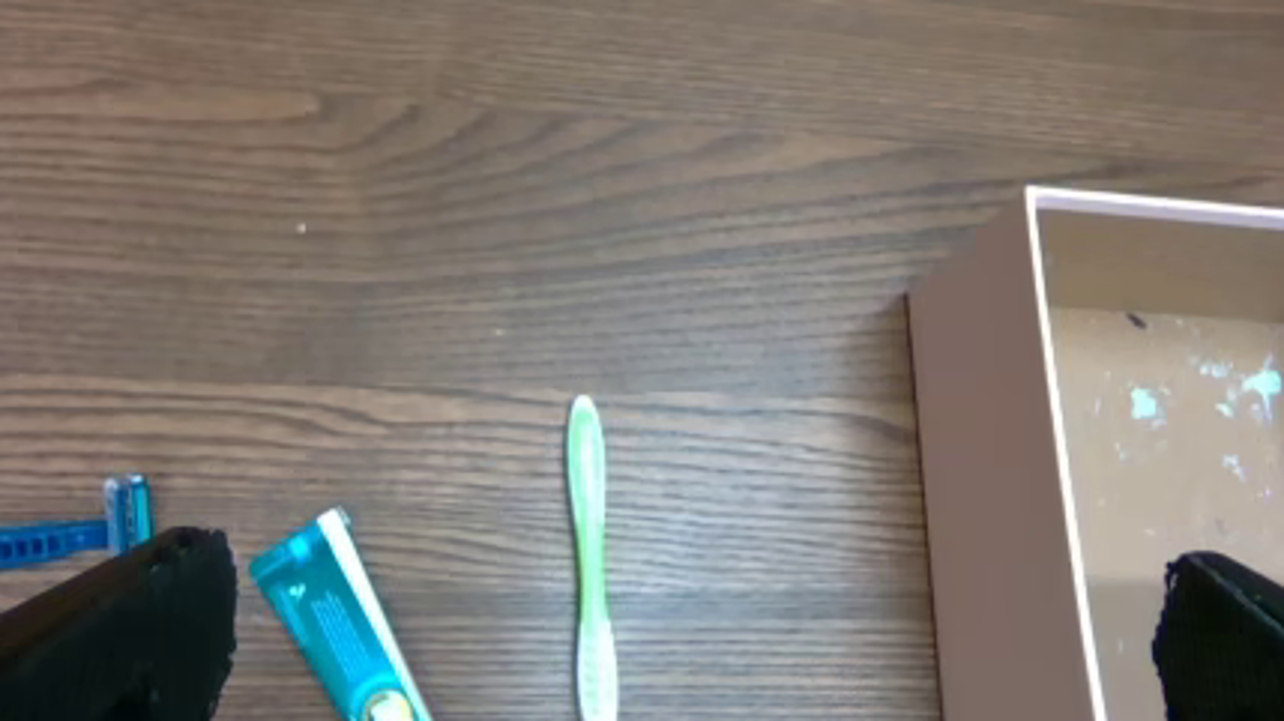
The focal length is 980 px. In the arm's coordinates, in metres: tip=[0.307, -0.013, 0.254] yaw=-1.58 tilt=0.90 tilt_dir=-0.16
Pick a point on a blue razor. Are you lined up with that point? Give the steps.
Blue razor: pixel (7, 548)
Going straight down, the gripper lands at: (538, 653)
Offset right in the picture: about -0.173 m
Offset up in the picture: about 0.027 m
Picture right, in the arm's axes = (cos(yaw), sin(yaw)) = (cos(-1.58), sin(-1.58)) = (-0.009, -1.000)
Picture up, in the arm's axes = (-sin(yaw), cos(yaw)) = (1.000, -0.009)
Move = offset right * picture right + offset up * picture up = -0.173 * (-0.009, -1.000) + 0.027 * (1.000, -0.009) = (0.029, 0.173) m
Goal = tip + move = (0.307, -0.013) + (0.029, 0.173) = (0.336, 0.160) m
Length of the move = sqrt(0.029^2 + 0.173^2) = 0.175 m
Lined up (within 0.02 m)? 0.175 >= 0.02, so no
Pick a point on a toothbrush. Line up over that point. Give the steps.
Toothbrush: pixel (600, 686)
Going straight down, the gripper lands at: (538, 653)
Offset right in the picture: about 0.020 m
Offset up in the picture: about -0.011 m
Picture right, in the arm's axes = (cos(yaw), sin(yaw)) = (cos(-1.58), sin(-1.58)) = (-0.009, -1.000)
Picture up, in the arm's axes = (-sin(yaw), cos(yaw)) = (1.000, -0.009)
Move = offset right * picture right + offset up * picture up = 0.020 * (-0.009, -1.000) + (-0.011) * (1.000, -0.009) = (-0.011, -0.020) m
Goal = tip + move = (0.307, -0.013) + (-0.011, -0.020) = (0.296, -0.033) m
Length of the move = sqrt((-0.011)^2 + (-0.020)^2) = 0.023 m
Lined up before moving (within 0.02 m)? 0.023 >= 0.02, so no
